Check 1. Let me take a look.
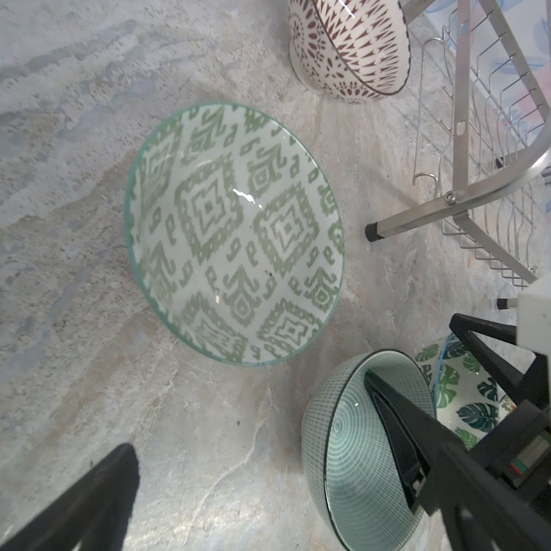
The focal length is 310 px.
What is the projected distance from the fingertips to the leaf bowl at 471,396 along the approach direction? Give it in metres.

0.17 meters

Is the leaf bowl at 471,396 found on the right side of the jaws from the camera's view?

yep

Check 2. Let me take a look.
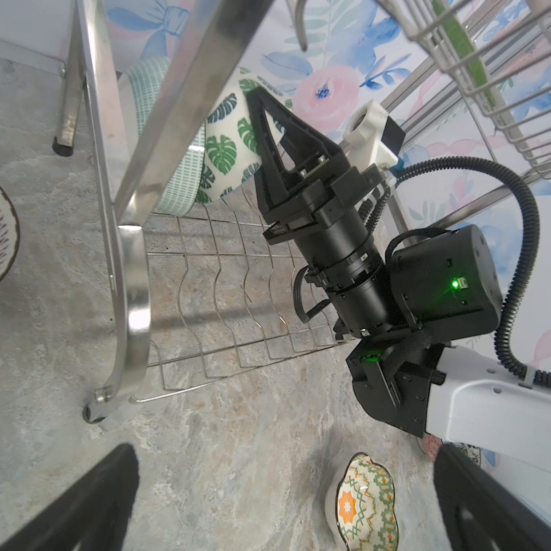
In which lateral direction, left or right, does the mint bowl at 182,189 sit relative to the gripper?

left

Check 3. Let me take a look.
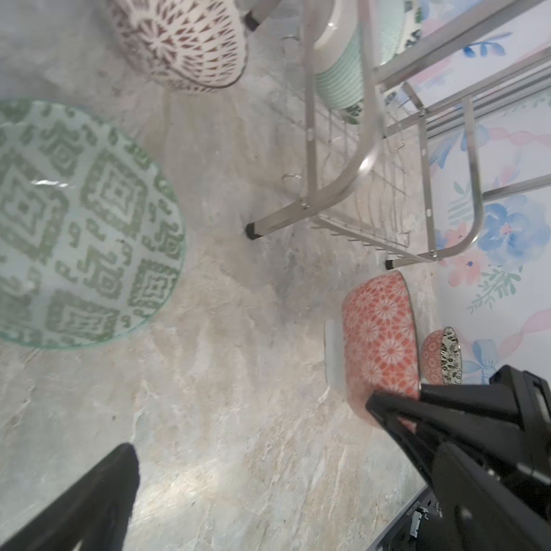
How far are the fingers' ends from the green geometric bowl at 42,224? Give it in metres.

0.20 meters

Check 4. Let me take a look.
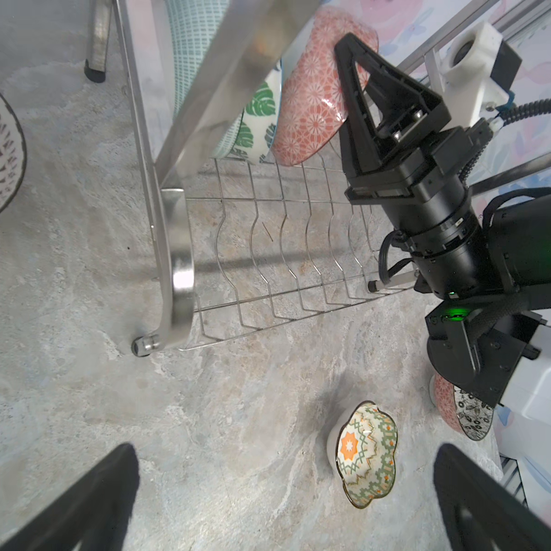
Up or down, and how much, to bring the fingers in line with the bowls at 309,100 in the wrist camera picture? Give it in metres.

up 0.10 meters

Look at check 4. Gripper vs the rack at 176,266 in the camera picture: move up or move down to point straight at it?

up

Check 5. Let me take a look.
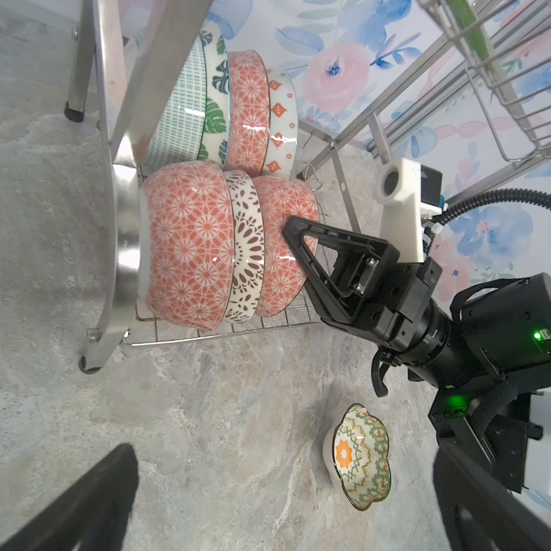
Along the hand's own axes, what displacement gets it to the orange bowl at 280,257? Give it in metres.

left 0.00 meters, up 0.00 meters and forward 0.14 meters

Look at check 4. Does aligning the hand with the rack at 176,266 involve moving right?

nope

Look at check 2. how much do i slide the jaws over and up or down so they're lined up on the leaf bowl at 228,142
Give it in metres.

left 0.04 meters and up 0.07 meters

